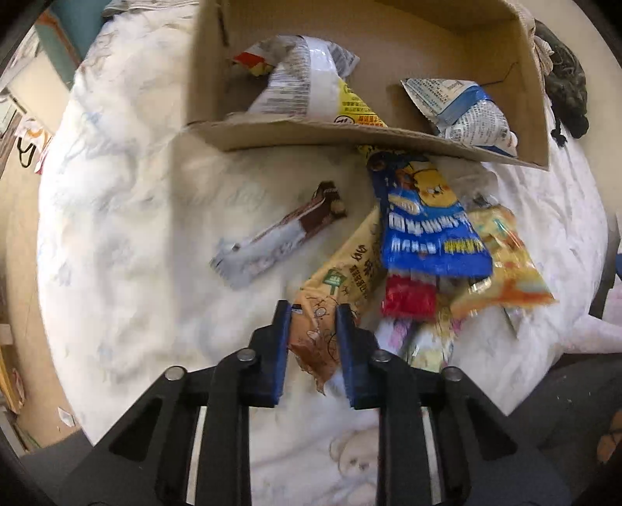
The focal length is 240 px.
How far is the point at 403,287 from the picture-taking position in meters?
0.139

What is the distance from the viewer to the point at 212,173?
14.9cm

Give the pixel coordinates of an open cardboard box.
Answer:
(388, 136)

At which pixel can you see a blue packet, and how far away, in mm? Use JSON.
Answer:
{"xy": [427, 230], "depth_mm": 127}

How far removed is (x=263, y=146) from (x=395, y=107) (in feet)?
0.395

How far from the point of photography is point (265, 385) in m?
0.067

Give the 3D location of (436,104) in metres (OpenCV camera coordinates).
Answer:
(0.106, -0.123, 0.157)

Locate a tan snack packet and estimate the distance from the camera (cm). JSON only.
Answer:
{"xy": [345, 272], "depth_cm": 12.7}

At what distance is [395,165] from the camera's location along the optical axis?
0.149 m

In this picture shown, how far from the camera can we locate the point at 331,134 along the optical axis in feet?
0.369

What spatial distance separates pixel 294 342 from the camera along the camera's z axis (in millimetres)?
111

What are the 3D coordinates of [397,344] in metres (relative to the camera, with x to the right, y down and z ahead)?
(0.054, 0.061, 0.138)

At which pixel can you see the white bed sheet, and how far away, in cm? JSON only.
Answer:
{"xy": [128, 241], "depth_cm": 12.8}

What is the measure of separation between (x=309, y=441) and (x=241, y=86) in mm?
257

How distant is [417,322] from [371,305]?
0.040 m

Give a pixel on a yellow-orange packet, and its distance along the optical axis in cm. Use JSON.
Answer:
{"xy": [505, 265], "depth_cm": 11.5}

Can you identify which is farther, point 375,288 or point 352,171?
point 352,171

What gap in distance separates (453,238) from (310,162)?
0.108 m

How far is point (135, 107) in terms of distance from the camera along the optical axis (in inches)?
5.78

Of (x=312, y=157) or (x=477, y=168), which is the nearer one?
(x=312, y=157)

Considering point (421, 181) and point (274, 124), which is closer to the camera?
point (274, 124)

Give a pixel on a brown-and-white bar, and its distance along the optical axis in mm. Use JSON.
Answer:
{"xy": [280, 237], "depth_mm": 137}

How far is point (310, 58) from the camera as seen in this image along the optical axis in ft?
0.327
